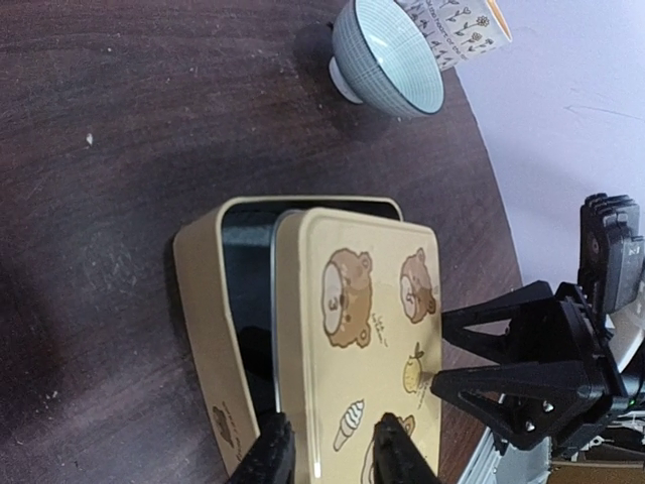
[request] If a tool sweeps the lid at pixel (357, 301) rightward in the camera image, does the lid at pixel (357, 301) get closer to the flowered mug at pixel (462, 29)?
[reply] yes
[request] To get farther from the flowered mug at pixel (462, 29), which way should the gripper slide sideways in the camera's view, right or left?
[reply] left
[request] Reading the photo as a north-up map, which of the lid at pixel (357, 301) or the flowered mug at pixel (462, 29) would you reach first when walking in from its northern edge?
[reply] the flowered mug
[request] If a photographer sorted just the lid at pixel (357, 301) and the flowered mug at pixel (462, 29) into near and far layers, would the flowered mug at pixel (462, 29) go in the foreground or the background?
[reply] the background
